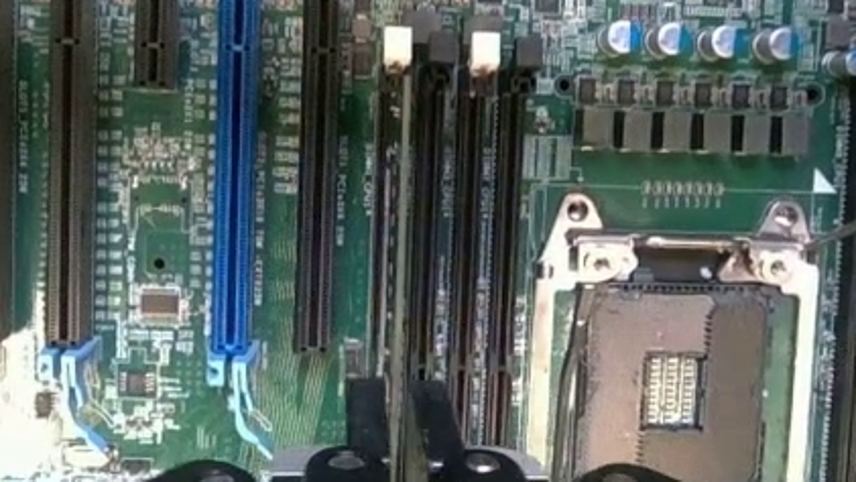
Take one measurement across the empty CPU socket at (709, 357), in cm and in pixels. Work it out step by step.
Physical size ≈ 7.7 cm
Endpoints: (533, 331), (811, 373)
Size in pixels = √((811 − 533)² + (373 − 331)²) = 281 px
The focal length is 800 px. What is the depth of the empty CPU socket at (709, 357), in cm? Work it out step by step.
Depth = focal length × physical size ÷ size in pixels = 800 × 7.7 ÷ 281 = 21.9 cm
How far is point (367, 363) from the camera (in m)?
0.21
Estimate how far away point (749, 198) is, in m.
0.21
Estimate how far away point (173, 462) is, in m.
0.21
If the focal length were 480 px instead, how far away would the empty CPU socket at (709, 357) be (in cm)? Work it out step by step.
Depth = focal length × physical size ÷ size in pixels = 480 × 7.7 ÷ 281 = 13.2 cm
